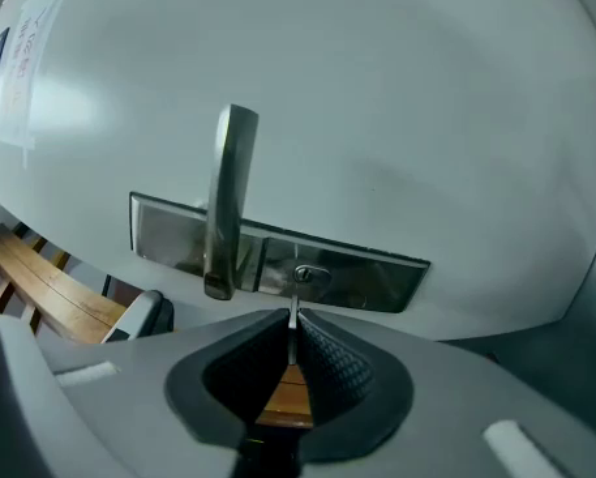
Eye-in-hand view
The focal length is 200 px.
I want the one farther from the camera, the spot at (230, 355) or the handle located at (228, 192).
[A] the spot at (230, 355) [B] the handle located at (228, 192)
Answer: B
